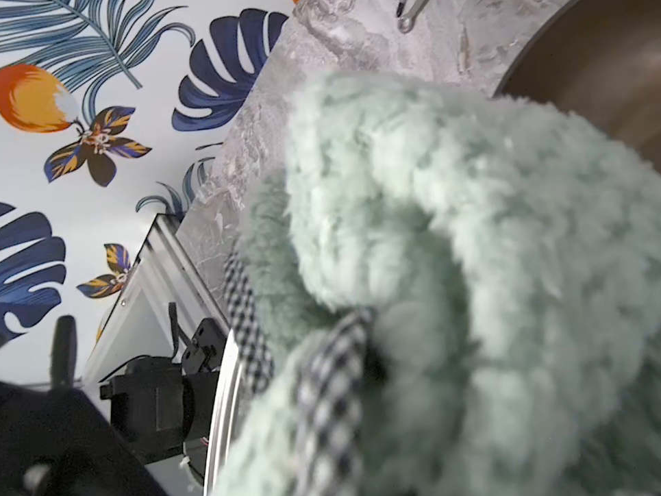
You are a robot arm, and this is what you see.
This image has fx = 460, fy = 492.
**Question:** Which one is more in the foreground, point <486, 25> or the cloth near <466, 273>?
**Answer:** Looks like the cloth near <466, 273>.

